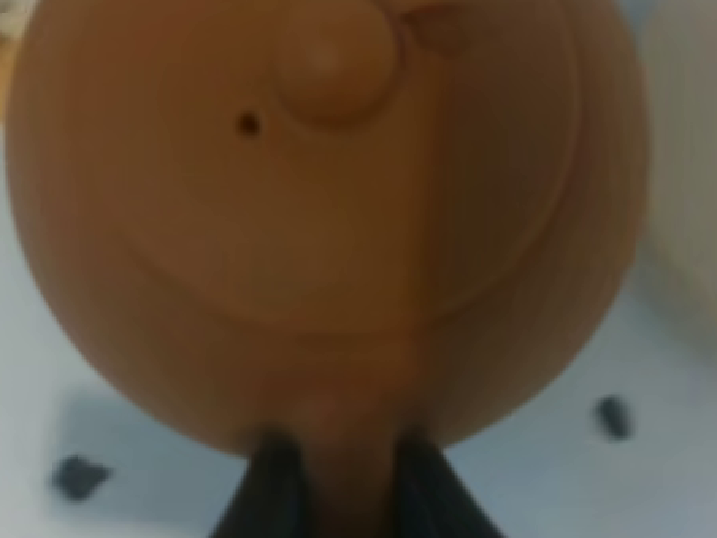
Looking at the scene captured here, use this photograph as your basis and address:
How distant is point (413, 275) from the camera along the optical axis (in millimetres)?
127

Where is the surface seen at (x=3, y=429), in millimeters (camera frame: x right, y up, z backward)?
(-69, -31, -186)

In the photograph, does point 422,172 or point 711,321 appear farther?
point 711,321

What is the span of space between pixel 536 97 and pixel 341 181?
1.18 inches

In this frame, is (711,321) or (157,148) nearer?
(157,148)

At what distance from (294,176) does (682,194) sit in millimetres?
110

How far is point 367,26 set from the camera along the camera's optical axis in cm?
12.7

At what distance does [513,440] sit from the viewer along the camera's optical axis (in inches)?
8.01

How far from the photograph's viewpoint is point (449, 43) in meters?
0.133

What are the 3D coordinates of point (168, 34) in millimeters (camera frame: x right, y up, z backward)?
(-25, 31, -127)

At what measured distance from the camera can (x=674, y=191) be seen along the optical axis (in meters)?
0.206

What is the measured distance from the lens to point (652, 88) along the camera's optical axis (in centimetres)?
20.6

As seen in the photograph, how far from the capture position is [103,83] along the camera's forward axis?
12.7 centimetres

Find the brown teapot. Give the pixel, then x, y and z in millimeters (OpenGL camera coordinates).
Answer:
(322, 146), at (-5, 16, -128)

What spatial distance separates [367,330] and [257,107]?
1.30 inches

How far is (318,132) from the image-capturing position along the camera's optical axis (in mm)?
128
